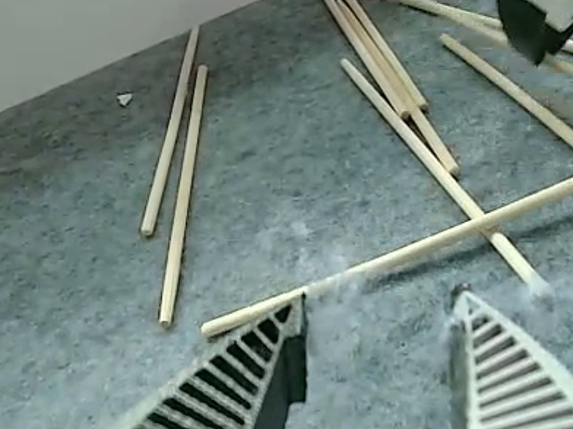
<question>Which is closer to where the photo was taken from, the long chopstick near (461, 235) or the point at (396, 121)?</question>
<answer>the long chopstick near (461, 235)</answer>
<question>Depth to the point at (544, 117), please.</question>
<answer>approximately 31.5 centimetres</answer>
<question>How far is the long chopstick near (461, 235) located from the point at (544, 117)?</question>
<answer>approximately 8.7 centimetres</answer>
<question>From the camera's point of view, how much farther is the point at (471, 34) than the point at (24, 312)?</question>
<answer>approximately 6.5 centimetres</answer>
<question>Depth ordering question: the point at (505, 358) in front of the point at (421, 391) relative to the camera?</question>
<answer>yes</answer>
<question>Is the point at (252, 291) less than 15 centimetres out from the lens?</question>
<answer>no</answer>
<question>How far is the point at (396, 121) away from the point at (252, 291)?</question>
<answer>approximately 12.0 centimetres</answer>
